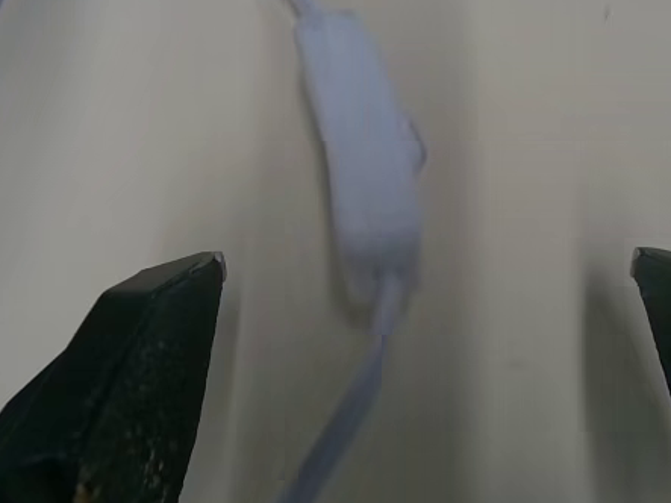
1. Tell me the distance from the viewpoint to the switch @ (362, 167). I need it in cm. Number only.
11
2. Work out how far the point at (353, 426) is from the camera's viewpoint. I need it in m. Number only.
0.11
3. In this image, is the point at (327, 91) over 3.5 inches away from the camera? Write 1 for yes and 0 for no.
1
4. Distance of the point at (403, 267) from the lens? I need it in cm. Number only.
12
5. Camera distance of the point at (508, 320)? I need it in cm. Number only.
12
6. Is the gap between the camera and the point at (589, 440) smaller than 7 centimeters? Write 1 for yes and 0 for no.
0
